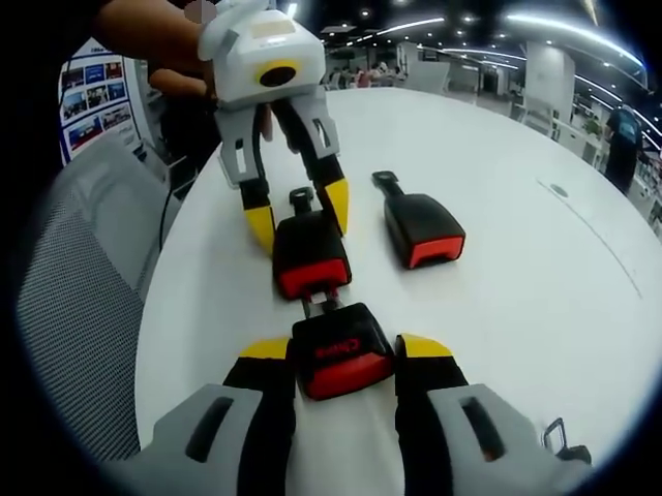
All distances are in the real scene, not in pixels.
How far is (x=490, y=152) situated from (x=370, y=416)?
0.480 meters

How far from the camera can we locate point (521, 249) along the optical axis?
16.5cm

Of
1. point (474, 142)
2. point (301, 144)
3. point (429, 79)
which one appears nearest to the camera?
point (301, 144)

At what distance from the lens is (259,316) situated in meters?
0.145

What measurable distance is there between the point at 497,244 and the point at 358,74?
4.984 meters

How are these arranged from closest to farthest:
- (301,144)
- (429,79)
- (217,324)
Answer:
(217,324) → (301,144) → (429,79)

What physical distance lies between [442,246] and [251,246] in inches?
6.62

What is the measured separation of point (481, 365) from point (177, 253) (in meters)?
0.302

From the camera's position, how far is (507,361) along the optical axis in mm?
98

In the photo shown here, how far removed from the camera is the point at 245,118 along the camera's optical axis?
0.136 m

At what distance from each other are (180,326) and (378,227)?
0.199m

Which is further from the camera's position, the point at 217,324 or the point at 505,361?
the point at 217,324

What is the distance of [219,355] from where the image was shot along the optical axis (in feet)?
0.400

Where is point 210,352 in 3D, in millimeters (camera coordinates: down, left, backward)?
(78, 91, -123)

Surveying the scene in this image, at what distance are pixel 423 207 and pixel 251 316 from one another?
0.163 meters

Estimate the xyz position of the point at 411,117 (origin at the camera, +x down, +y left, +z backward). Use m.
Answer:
(-0.358, -0.207, -0.515)

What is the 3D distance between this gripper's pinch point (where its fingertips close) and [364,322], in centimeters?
2.3

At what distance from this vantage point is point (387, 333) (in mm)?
129

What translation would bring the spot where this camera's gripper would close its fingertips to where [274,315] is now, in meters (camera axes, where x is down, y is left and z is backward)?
(-0.011, 0.049, -0.020)

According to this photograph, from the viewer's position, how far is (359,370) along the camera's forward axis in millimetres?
95

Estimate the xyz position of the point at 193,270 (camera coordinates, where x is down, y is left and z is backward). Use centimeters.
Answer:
(2.6, 14.3, -18.3)

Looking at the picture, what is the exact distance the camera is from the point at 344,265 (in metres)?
0.144

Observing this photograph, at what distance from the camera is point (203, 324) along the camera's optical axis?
13.9 cm

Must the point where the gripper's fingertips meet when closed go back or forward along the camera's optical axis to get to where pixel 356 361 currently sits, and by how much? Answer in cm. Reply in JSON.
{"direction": "back", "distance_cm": 2.8}

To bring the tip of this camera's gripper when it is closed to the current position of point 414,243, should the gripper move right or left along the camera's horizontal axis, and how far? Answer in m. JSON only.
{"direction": "right", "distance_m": 0.050}

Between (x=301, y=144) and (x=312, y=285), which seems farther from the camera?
(x=301, y=144)
